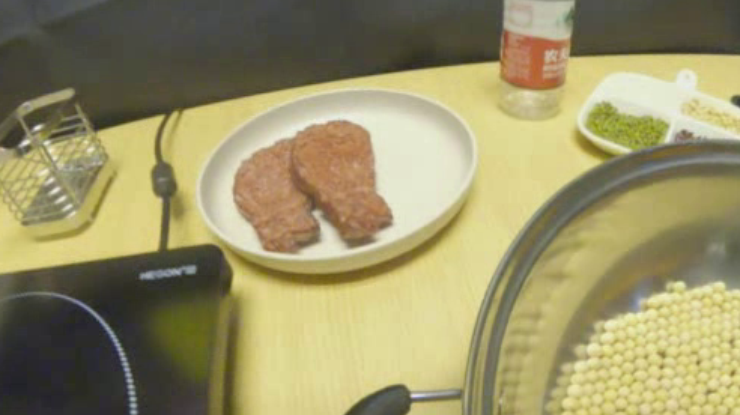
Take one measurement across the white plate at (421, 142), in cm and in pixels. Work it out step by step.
True size ≈ 21.1 cm
Edges: (201, 206), (476, 156)
Size in pixels = √((476 - 201)² + (206 - 156)²) = 280 px
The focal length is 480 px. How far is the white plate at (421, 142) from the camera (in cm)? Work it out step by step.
Depth = focal length · true size / size in pixels = 480 · 21.1 / 280 = 36.2 cm
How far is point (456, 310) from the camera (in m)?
0.278
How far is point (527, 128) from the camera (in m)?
0.411
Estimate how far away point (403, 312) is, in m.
0.279
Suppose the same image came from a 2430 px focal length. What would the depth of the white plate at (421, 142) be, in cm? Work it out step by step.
Depth = focal length · true size / size in pixels = 2430 · 21.1 / 280 = 183.1 cm
